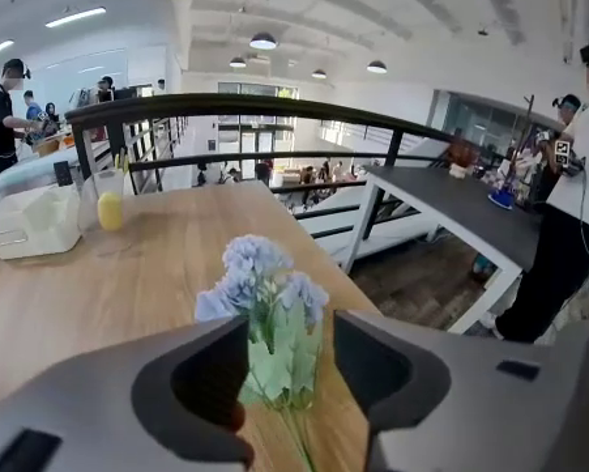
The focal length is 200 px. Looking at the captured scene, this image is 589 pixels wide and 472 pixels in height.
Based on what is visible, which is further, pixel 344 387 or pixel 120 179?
pixel 120 179

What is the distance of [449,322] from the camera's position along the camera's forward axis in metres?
1.102

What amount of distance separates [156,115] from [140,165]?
0.198 m

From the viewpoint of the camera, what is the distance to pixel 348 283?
0.322 metres

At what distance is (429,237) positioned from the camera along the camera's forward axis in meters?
1.836

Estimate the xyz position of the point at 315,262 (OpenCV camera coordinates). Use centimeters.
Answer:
(3.8, 4.7, 35.4)

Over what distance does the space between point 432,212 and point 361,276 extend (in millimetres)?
819

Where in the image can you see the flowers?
[261, 289]

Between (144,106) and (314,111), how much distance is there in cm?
65.5

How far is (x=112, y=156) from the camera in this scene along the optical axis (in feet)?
1.721

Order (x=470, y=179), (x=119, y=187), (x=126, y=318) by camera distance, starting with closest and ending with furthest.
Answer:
1. (x=126, y=318)
2. (x=119, y=187)
3. (x=470, y=179)

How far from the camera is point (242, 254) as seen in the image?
164mm

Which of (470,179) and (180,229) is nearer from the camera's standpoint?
(180,229)

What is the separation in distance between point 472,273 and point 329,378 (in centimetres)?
207.5

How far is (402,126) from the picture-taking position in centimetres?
97.6

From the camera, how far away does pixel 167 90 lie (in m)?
3.394

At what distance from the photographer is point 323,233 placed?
1293mm

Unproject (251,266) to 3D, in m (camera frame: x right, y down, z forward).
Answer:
(-0.037, 0.026, 0.166)
